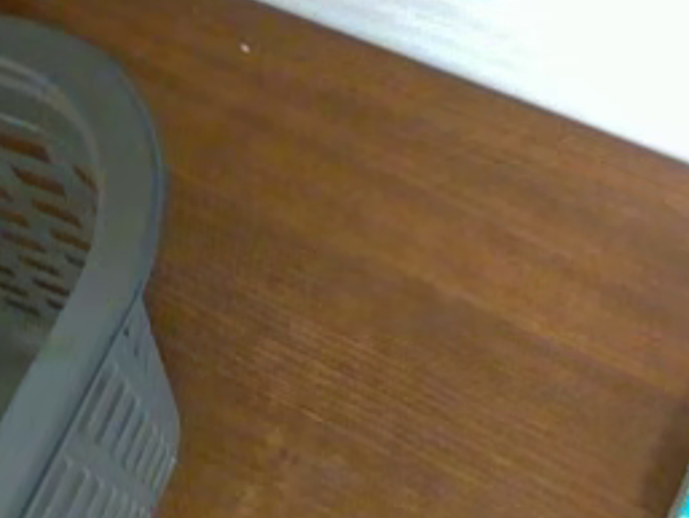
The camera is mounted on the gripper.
Of the basket located at (x=81, y=140) and the spot at (x=6, y=191), which sits deeper in the scene? spot at (x=6, y=191)
What is the distance between the spot at (x=258, y=360) and the basket located at (x=81, y=140), measured point to point? [millimetres] Digits only. 287
How far back from the lens is the spot at (x=636, y=199)? [millimetres] Digits only. 563
is the camera less than 980 millimeters away from the spot at (x=333, y=334)
Yes or no? yes
Between the spot at (x=79, y=33) and the spot at (x=258, y=360), which is nearer the lens? spot at (x=258, y=360)
From the camera, how far is the spot at (x=478, y=100)? [millimetres] Digits only. 601
What distance is the spot at (x=199, y=4) from the camera at? [millimetres] Digits only. 652
